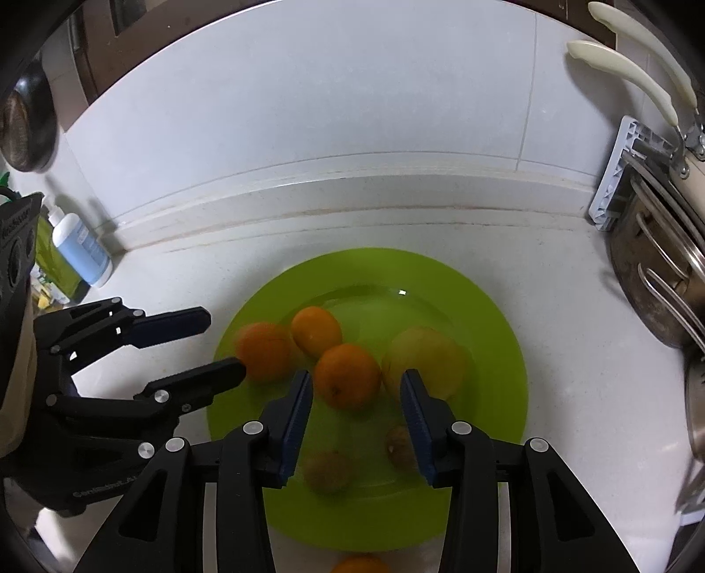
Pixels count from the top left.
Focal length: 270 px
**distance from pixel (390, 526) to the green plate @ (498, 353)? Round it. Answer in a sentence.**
Going straight from pixel (390, 526) to the green plate @ (498, 353) covers 13 cm.

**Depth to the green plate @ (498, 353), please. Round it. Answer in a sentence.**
The scene depth at the green plate @ (498, 353) is 16 cm.

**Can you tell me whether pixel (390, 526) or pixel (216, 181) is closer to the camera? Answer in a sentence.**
Comparing pixel (390, 526) with pixel (216, 181), the nearer to the camera is pixel (390, 526).

